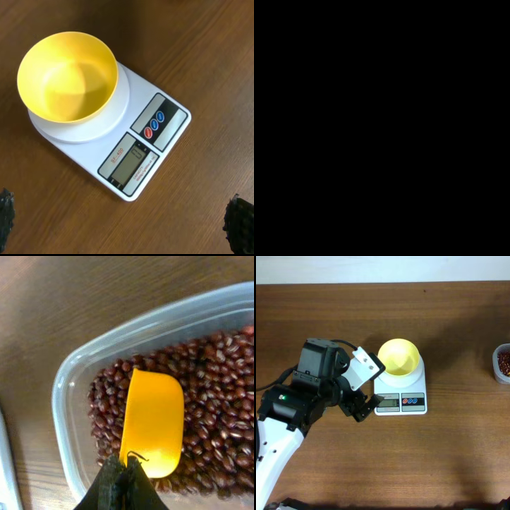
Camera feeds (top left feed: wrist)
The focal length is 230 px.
forward gap from fingertips along the tool axis to the bowl at <67, 78> (centimetres):
24.3
forward gap from fingertips along the tool axis to the scale at <143, 152> (centimetres):
19.3
sideways offset of the bowl at <67, 78> from fingertips (centimetres):
left by 7.7
the scale at <143, 152> left or right of hand:
right
